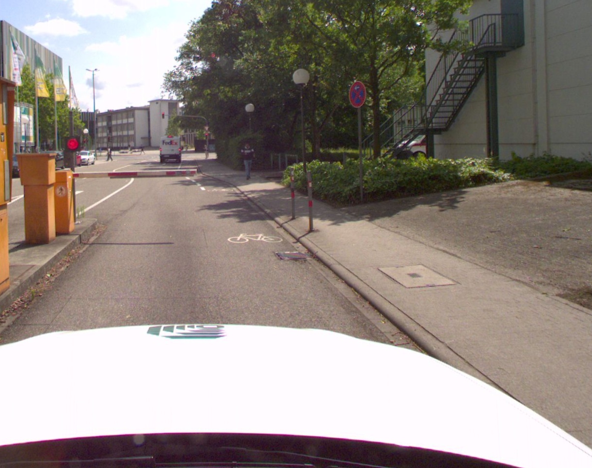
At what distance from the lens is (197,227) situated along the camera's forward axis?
8957 mm

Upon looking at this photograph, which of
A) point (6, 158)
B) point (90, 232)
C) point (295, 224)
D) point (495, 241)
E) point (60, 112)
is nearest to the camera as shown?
point (6, 158)

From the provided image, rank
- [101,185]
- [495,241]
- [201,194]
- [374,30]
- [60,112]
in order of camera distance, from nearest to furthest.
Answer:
[495,241]
[374,30]
[201,194]
[101,185]
[60,112]

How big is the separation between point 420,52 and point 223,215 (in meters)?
6.61

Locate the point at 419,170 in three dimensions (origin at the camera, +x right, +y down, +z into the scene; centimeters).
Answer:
(269, -150, 1190)

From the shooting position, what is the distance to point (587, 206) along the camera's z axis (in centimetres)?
880

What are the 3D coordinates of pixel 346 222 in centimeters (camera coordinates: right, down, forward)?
(81, -24, 929)

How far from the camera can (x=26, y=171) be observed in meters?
6.25

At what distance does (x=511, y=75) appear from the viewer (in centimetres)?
1662

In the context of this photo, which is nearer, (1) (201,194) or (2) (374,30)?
(2) (374,30)

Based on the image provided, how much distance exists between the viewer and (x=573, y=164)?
496 inches

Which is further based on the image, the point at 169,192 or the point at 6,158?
the point at 169,192

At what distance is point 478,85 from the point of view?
18.2m

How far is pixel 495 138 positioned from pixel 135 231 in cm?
1267

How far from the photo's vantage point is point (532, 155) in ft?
48.5

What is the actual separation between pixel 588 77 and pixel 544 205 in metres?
7.01

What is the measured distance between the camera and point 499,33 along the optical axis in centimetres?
1682

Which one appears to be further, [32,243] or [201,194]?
[201,194]

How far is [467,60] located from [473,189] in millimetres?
7378

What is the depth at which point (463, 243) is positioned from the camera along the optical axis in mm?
7263

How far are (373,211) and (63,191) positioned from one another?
619cm

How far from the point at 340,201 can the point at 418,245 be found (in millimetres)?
4793

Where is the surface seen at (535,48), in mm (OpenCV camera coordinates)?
(6911, -5580, 15593)
